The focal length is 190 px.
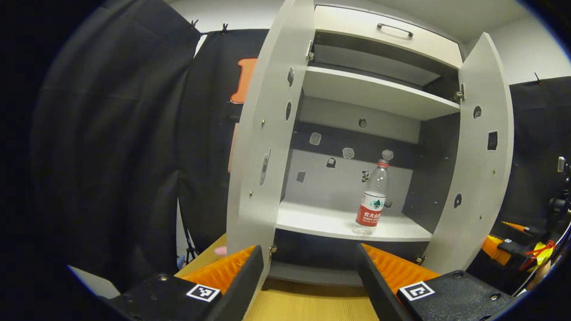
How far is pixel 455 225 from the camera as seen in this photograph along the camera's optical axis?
0.305 m

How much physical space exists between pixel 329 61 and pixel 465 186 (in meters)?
0.677

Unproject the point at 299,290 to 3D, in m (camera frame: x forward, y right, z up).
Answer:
(0.536, 0.032, -0.538)

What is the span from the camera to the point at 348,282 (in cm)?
44.9

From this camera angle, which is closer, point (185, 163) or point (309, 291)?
point (309, 291)

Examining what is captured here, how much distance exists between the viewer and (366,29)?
0.390 metres

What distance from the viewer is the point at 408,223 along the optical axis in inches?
20.64

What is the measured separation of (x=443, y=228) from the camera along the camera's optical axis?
347 millimetres

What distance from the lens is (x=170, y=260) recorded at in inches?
32.44

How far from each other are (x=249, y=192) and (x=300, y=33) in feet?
1.070

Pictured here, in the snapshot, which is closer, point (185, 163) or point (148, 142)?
point (148, 142)

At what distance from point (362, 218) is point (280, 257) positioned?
0.323m

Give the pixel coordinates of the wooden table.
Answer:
[292, 319]

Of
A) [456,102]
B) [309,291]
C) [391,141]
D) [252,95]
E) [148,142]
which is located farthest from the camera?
[148,142]

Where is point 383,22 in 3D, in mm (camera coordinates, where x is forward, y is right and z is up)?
(373, 282, 486)

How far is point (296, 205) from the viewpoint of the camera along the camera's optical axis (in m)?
0.645

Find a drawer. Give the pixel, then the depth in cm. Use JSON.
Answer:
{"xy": [386, 35], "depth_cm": 38.0}

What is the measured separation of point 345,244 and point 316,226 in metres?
0.282

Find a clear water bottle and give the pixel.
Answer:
(372, 198)

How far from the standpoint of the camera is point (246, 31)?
2.941ft
